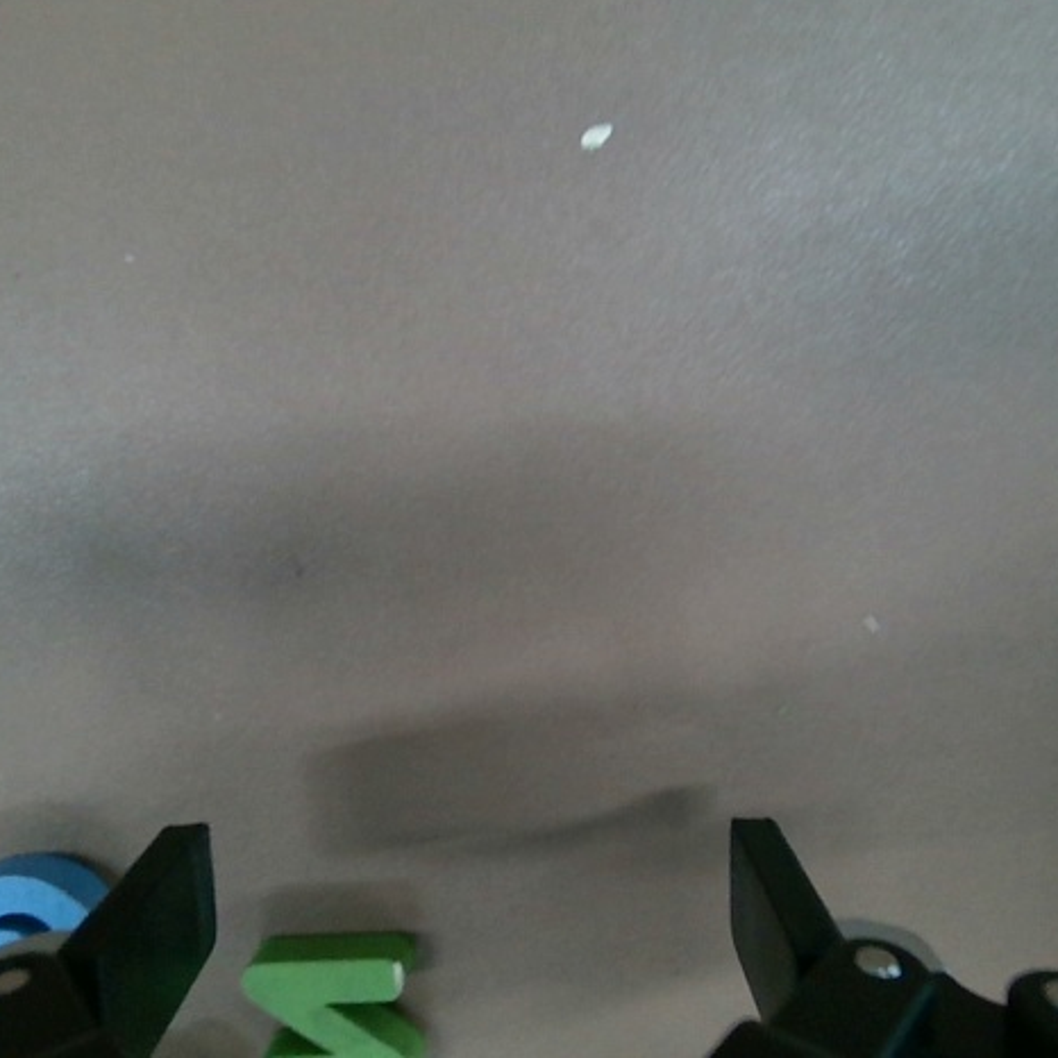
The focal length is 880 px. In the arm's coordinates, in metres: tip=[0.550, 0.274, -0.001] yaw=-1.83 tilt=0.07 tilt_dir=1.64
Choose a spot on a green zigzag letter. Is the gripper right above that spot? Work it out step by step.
Green zigzag letter: at (300, 977)
Spot straight below the gripper: (474, 825)
Gap right in the image ≈ -0.033 m
Gap up in the image ≈ -0.028 m
Image right, in the arm's axes = (cos(yaw), sin(yaw)) = (cos(-1.83), sin(-1.83)) = (-0.256, -0.967)
Image up, in the arm's axes = (-sin(yaw), cos(yaw)) = (0.967, -0.256)
Move = gap right × image right + gap up × image up = -0.033 × (-0.256, -0.967) + (-0.028) × (0.967, -0.256) = (-0.019, 0.039) m
New position = tip + move = (0.550, 0.274) + (-0.019, 0.039) = (0.531, 0.313) m
Distance to move = √((-0.019)² + 0.039²) = 0.043 m
Lined up (within 0.02 m)? 0.043 ≥ 0.02, so no
